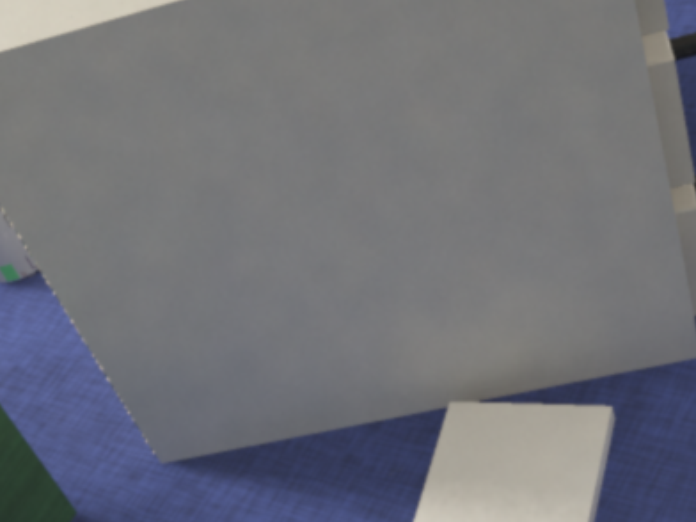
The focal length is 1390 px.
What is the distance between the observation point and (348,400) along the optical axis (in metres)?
0.684

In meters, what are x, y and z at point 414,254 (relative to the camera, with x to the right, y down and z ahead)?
(0.029, -0.003, 0.619)

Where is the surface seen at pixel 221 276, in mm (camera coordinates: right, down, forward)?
(-58, 7, 628)

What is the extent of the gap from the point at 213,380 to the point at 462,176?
0.170m

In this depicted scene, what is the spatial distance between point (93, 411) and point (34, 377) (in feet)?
0.186

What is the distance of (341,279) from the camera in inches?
24.78

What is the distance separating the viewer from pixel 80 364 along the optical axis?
0.794m

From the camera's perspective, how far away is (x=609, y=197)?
598mm

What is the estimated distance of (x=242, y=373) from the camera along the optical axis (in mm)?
671

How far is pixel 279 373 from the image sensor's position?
0.671 metres

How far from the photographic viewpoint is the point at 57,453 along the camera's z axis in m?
0.746

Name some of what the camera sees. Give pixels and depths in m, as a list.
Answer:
- tile [515,478]: 0.632 m

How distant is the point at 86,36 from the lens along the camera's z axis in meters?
0.543

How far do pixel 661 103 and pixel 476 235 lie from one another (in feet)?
0.310
